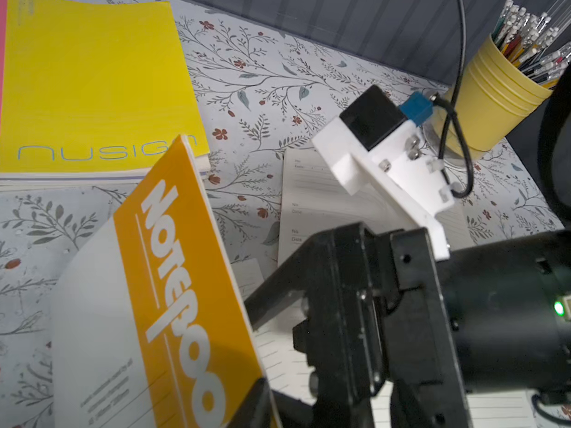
<question>Along the viewing direction, how far away is the yellow cover @ (88, 102), in mm?</question>
<answer>260 mm</answer>
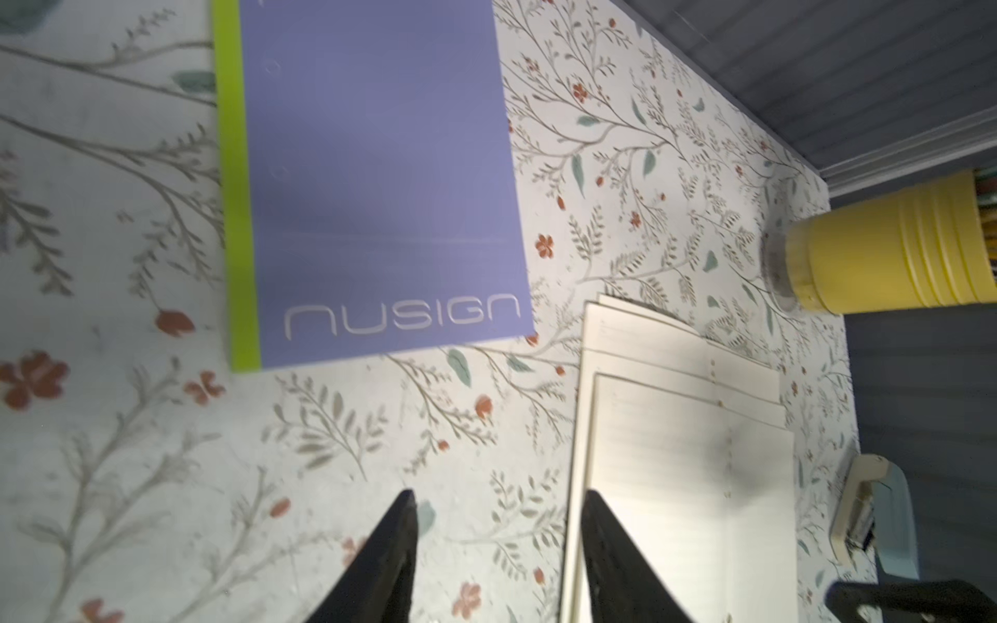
<question>Along the viewing direction, how far away is the notebook @ (375, 258), in mm?</question>
<answer>179 mm</answer>
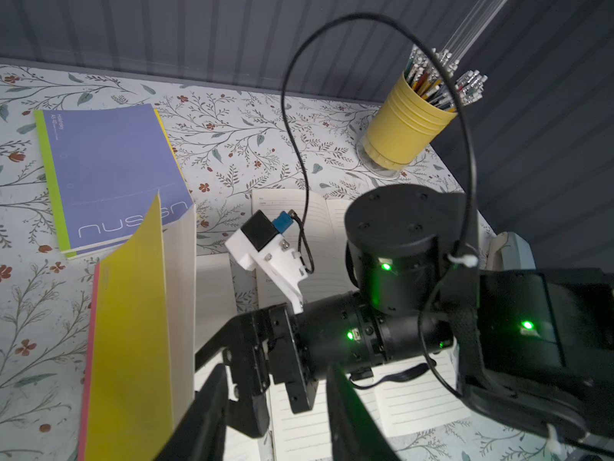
<question>Along the viewing direction, how far away is the lined page @ (418, 405), in mm?</question>
<answer>321 mm</answer>
